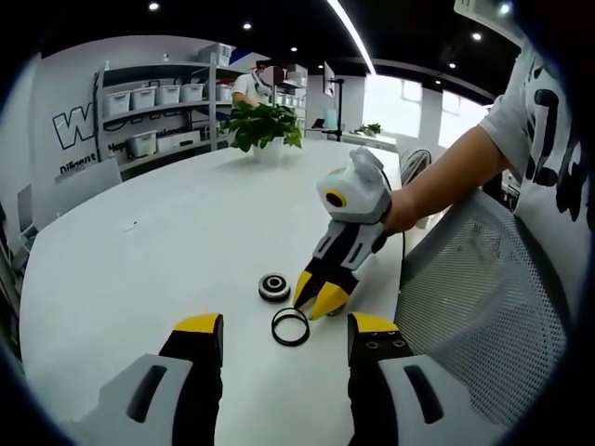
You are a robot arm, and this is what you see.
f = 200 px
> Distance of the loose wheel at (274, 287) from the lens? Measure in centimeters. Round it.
24 cm.
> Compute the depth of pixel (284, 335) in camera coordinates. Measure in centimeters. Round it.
21 cm.
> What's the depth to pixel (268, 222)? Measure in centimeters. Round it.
43 cm.
